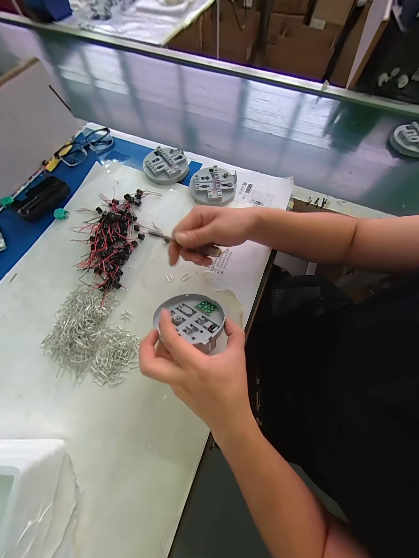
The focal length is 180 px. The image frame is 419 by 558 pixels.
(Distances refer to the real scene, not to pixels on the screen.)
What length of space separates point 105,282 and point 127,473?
28.3cm

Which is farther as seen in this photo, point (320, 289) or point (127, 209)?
point (320, 289)

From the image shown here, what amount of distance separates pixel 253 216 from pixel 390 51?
768 mm

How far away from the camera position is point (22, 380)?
0.289m

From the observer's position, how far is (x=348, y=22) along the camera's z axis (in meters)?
1.527

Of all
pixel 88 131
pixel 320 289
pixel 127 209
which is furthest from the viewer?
pixel 88 131

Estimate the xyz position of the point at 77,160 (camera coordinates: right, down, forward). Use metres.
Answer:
(-0.332, -0.297, 0.463)

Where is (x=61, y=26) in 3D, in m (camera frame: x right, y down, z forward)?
(-0.556, -0.948, 0.693)

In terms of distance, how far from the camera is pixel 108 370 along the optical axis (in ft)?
0.952

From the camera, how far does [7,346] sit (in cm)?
30.7

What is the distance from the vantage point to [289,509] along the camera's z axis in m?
0.210

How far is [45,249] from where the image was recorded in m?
0.360

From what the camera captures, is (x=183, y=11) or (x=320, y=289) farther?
(x=183, y=11)

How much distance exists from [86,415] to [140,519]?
0.475 ft

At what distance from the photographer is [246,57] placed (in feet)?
5.254

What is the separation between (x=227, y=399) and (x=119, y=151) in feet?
2.031

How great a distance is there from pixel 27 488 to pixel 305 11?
2903 millimetres

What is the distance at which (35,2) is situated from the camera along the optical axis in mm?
675

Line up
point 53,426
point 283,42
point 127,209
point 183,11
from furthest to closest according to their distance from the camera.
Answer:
point 283,42
point 183,11
point 127,209
point 53,426

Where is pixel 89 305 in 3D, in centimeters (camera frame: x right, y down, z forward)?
(-20.7, 4.6, 31.8)

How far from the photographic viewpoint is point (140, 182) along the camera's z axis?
0.423 meters

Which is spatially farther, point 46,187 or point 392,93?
point 392,93

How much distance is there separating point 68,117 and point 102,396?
642 mm
